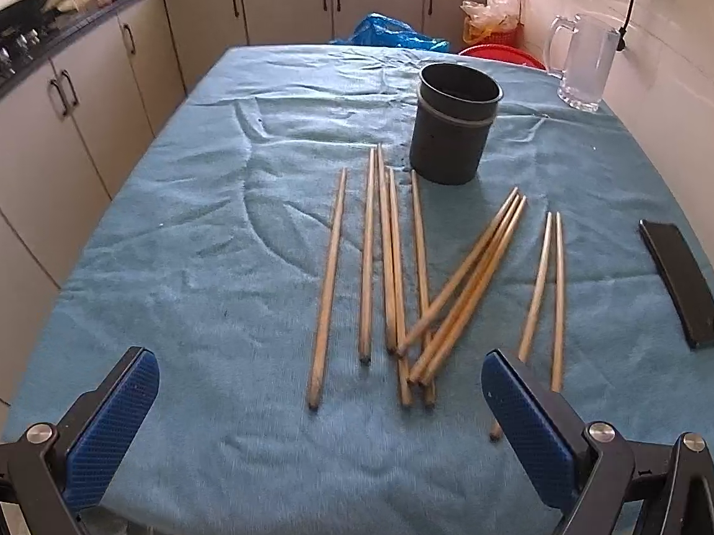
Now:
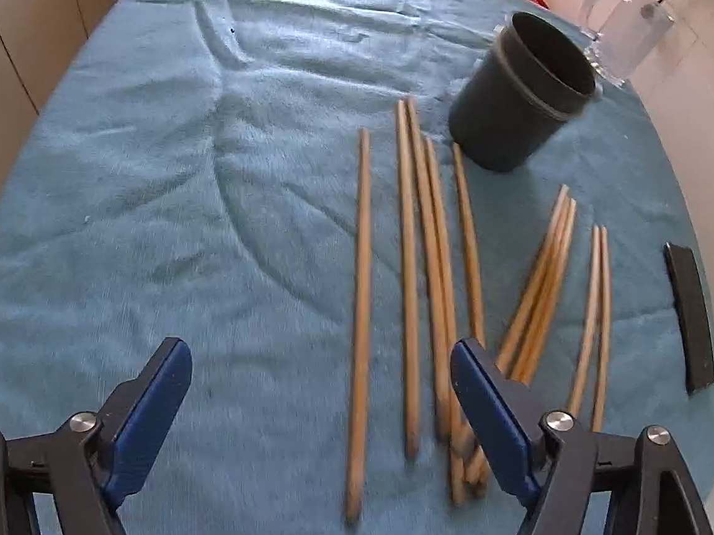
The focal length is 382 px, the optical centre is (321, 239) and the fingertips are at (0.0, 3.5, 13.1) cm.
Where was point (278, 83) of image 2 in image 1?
[288, 148]
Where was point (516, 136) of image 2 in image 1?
[453, 155]
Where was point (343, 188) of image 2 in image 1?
[325, 202]
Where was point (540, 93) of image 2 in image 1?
[455, 114]
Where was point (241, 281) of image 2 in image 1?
[254, 254]
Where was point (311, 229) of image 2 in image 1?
[301, 225]
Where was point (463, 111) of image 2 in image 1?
[414, 146]
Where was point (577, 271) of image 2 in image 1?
[528, 245]
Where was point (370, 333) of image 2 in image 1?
[335, 282]
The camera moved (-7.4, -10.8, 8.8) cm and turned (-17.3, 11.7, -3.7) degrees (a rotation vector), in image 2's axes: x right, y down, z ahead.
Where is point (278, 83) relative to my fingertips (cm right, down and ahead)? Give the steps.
In image 1: (288, 148)
Lens distortion: too large to triangulate
Depth ≈ 26.2 cm
Right of the camera ≈ -3.2 cm
Down from the camera ≈ -11.5 cm
Offset = (right, down, depth) − fingertips = (-3.2, -11.5, 26.2) − (0.0, 3.5, 13.1) = (-3.2, -15.0, 13.1) cm
Is that point where the fingertips would close? no
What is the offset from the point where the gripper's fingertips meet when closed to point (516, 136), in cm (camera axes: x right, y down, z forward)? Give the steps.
In image 1: (453, 155)
Lens distortion: too large to triangulate
Depth ≈ 23.0 cm
Right of the camera ≈ 13.3 cm
Down from the camera ≈ -7.1 cm
Offset = (right, down, depth) − fingertips = (13.3, -7.1, 23.0) − (0.0, 3.5, 13.1) = (13.3, -10.6, 9.9) cm
Is that point where the fingertips would close? no
